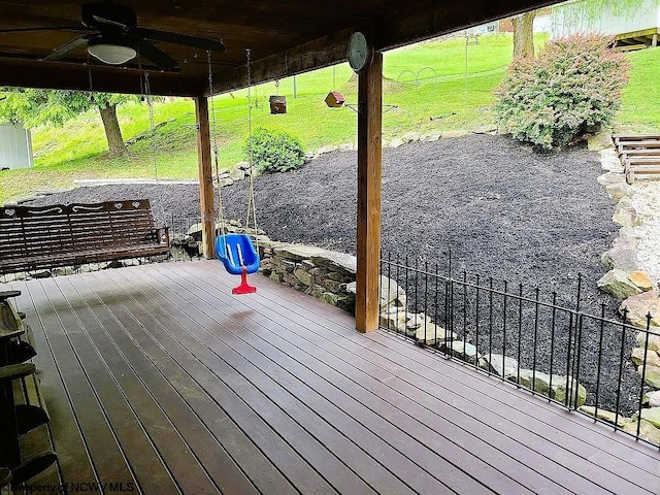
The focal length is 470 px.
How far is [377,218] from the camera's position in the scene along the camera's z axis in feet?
12.0

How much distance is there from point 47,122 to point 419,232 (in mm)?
8684

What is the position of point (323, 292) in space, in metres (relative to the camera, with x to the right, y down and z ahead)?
(-0.06, 0.43, 4.58)

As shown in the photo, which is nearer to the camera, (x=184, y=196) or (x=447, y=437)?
(x=447, y=437)

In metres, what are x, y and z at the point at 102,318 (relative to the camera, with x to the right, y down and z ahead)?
(-1.99, 0.62, 4.13)

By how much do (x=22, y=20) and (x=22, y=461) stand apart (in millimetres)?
3043

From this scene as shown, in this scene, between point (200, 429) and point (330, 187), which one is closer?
point (200, 429)

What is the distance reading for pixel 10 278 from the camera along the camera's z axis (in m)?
6.42

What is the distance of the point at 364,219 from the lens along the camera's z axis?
3645 millimetres

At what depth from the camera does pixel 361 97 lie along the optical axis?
3525 mm

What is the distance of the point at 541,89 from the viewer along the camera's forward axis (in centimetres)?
654

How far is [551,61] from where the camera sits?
21.4 feet

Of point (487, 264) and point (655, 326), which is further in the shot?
point (487, 264)

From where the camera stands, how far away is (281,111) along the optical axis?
4434mm

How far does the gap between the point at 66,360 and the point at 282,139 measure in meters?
6.28

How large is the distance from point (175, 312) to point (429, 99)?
816 cm

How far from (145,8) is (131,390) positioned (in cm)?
242

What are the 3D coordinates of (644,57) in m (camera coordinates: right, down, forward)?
(6.03, -3.65, 9.07)

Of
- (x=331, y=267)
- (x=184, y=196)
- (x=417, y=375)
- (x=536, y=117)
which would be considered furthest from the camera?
(x=184, y=196)

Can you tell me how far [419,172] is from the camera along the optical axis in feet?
23.5

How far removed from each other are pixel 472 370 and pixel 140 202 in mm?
4575

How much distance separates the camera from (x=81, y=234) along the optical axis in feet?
18.1

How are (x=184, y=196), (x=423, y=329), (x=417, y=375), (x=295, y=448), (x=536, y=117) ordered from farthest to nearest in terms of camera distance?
(x=184, y=196)
(x=536, y=117)
(x=423, y=329)
(x=417, y=375)
(x=295, y=448)
